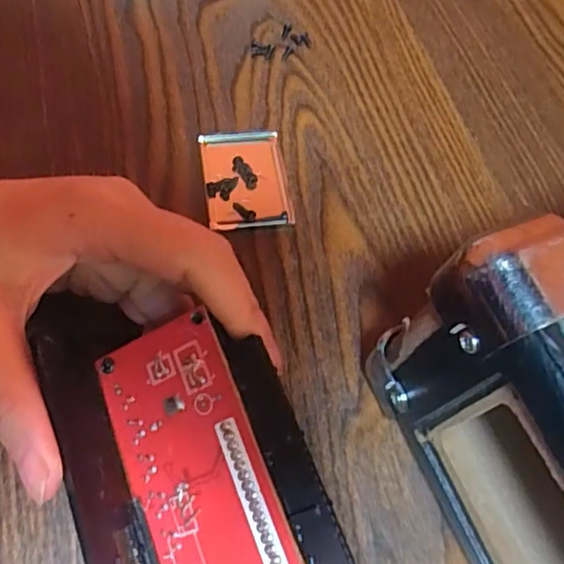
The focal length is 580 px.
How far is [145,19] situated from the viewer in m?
0.309

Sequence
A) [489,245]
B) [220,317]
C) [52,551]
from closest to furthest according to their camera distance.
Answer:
[489,245] → [220,317] → [52,551]

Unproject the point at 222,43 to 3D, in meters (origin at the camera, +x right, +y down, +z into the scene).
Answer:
(-0.032, -0.128, 0.302)

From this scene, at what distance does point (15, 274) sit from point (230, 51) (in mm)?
189

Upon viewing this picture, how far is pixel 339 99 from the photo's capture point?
293 mm

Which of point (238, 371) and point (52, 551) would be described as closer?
point (238, 371)

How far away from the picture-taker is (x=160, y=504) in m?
0.160

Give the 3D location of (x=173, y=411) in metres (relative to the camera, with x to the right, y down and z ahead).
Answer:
(-0.031, 0.036, 0.163)

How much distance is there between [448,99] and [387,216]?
81 millimetres

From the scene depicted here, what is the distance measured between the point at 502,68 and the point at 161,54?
0.181m

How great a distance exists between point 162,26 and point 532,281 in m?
0.253

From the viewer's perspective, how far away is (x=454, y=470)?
7.75 inches

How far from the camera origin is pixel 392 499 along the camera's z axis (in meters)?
0.217

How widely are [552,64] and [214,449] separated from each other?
0.277m

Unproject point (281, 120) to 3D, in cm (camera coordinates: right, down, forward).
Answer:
(-0.1, -8.0, 28.5)

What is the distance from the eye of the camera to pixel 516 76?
31.1cm

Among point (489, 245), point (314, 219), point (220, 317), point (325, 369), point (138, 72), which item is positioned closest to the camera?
point (489, 245)

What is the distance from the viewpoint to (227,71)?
295 millimetres

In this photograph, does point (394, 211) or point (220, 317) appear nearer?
point (220, 317)

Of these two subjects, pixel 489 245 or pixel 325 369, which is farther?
pixel 325 369

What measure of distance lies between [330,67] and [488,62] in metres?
0.085

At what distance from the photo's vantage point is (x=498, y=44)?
31.9 cm

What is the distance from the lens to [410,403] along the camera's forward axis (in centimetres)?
20.7
